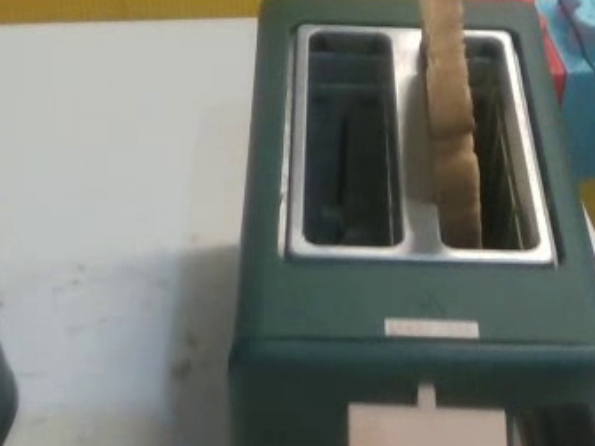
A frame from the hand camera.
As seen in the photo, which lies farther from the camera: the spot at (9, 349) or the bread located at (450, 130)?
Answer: The spot at (9, 349) is more distant.
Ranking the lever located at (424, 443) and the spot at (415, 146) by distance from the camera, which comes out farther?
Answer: The spot at (415, 146) is the more distant one.
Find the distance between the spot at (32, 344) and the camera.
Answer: I'd estimate 53 centimetres.
